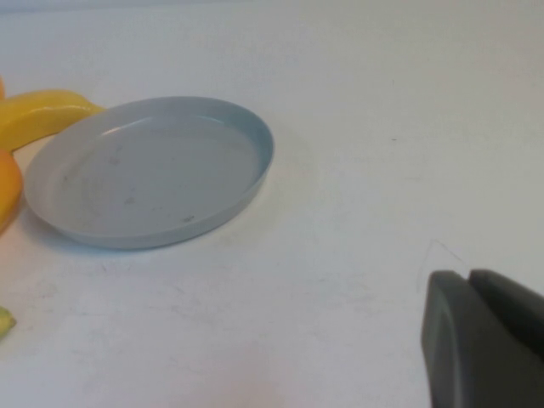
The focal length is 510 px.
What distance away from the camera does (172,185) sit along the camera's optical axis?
1.329ft

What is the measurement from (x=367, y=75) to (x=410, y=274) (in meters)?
0.294

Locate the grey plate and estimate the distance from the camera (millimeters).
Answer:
[154,170], 423 millimeters

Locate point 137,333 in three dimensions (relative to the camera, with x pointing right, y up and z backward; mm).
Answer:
(-76, -68, -297)

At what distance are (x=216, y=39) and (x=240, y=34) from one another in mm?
34

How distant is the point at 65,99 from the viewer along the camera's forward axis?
19.01 inches

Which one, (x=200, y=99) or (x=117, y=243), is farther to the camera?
(x=200, y=99)

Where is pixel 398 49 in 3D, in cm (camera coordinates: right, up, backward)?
(14.7, 19.1, -59.8)

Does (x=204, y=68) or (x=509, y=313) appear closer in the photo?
(x=509, y=313)

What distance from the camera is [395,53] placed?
0.588m

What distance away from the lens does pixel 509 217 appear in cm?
35.8

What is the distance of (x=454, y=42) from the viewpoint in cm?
60.5

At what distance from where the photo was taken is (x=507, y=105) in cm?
48.1

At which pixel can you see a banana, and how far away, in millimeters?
(42, 115), 467 millimeters

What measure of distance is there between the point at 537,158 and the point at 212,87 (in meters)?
0.317

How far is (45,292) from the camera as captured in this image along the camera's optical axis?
32.6 centimetres

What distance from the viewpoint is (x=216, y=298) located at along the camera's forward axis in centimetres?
31.4

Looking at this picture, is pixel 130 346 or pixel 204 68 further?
pixel 204 68

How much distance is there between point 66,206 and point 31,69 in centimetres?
30.4
